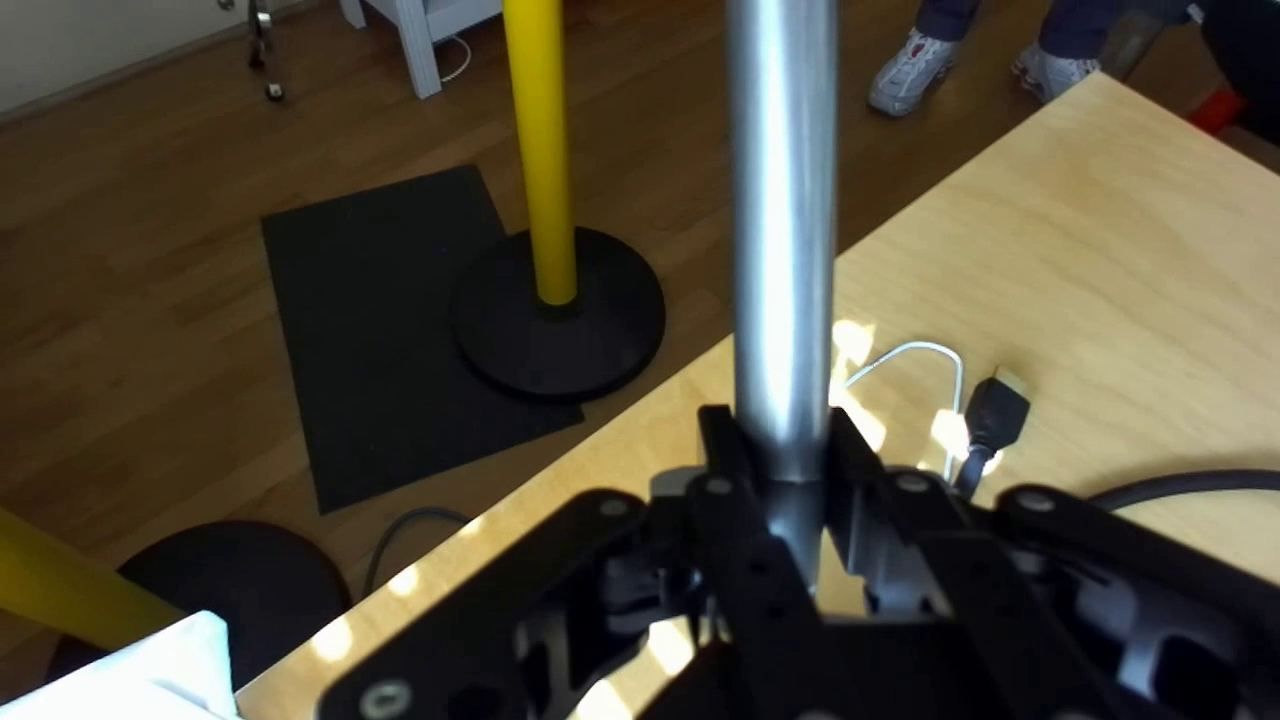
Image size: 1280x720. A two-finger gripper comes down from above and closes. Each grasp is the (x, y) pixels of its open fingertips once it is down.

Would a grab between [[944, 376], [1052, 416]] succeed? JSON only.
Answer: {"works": true}

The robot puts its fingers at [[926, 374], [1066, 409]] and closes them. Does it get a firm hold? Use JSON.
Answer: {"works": true}

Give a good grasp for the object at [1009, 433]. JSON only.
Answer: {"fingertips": [[916, 400], [1069, 456]]}

